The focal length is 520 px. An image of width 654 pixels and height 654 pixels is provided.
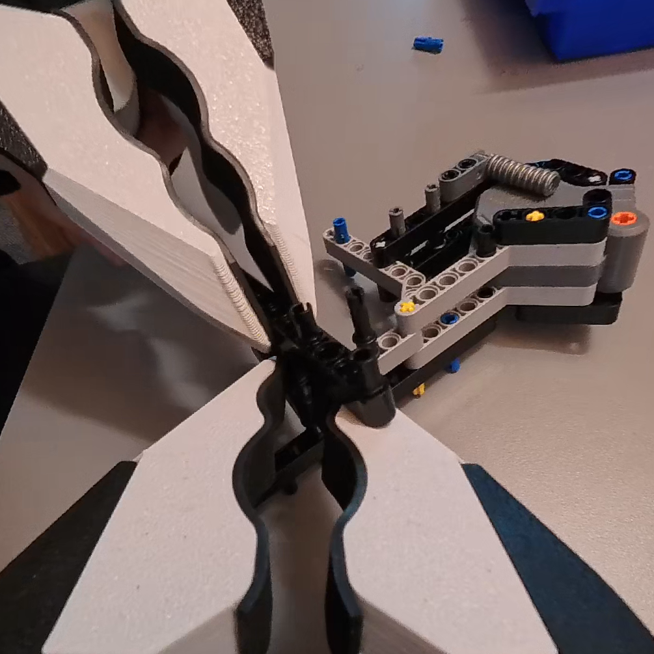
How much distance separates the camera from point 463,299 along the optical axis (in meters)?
0.17

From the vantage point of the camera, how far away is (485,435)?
0.17 meters

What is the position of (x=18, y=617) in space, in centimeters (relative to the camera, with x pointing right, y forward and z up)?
(-4.0, 6.0, -3.8)

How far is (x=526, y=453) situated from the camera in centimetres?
16.9

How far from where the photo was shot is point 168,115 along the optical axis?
185 millimetres

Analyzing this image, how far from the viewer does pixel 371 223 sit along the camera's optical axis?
9.42 inches

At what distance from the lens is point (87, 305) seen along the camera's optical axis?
0.740ft

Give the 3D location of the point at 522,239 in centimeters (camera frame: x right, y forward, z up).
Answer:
(5.7, 16.5, 2.4)

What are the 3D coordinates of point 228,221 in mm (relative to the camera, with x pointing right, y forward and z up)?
(-34, 181, 33)

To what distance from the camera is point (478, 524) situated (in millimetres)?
79

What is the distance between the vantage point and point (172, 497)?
82 millimetres

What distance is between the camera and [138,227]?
0.410ft
